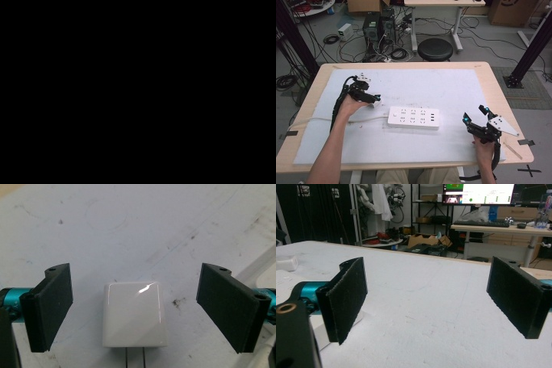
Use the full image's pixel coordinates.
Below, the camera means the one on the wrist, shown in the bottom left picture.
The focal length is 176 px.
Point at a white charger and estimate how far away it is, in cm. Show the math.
Position in the image: (134, 315)
Edges: (103, 324), (165, 324)
Span in the image = 165 - 103 = 62 px
True span ≈ 4.4 cm
Depth = focal length · true span / span in the image = 176 · 4.4 / 62 = 12.5 cm
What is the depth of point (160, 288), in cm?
13.8
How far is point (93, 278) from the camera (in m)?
0.174
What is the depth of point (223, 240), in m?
0.181
